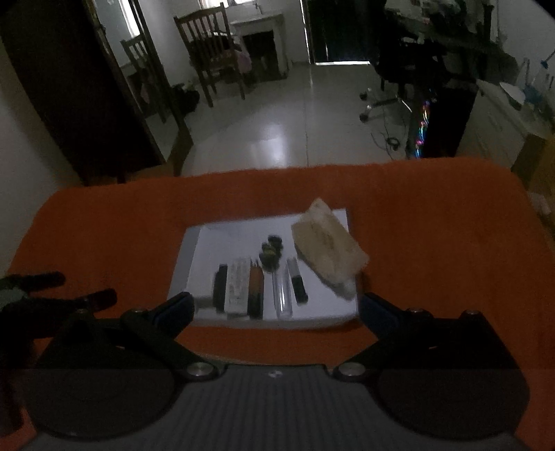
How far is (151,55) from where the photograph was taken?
1.14 metres

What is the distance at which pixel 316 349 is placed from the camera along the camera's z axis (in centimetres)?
41.9

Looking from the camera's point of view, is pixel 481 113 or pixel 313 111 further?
pixel 313 111

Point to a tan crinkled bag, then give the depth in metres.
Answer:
(327, 252), 0.450 metres

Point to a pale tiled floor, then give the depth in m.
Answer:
(278, 132), 1.641 m

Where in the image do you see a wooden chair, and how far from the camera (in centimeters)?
[211,52], 171.7 centimeters

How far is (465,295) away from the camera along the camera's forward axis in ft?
1.35

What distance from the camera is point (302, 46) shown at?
2.31m

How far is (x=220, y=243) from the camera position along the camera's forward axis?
581 millimetres

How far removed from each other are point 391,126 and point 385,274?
138.8cm

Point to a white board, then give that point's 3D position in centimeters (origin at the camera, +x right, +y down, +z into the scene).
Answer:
(221,239), at (-12.8, 1.5, 58.6)

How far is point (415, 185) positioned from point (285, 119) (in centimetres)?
136.6

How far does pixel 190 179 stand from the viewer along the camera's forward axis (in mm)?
733

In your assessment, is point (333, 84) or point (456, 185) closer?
point (456, 185)

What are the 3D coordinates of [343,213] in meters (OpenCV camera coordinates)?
(0.145, -0.043, 0.561)

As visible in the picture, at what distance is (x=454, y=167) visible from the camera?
59.3 cm

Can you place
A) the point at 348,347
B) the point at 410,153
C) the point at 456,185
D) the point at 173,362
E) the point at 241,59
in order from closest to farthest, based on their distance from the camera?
1. the point at 173,362
2. the point at 348,347
3. the point at 456,185
4. the point at 410,153
5. the point at 241,59

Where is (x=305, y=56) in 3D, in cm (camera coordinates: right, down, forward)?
(31.1, -196.8, 239.6)

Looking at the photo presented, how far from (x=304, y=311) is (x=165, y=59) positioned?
8.616 feet

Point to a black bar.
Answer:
[219, 288]

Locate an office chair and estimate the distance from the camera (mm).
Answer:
(392, 69), 1142 mm

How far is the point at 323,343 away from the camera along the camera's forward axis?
16.69 inches

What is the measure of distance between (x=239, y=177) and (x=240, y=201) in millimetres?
88
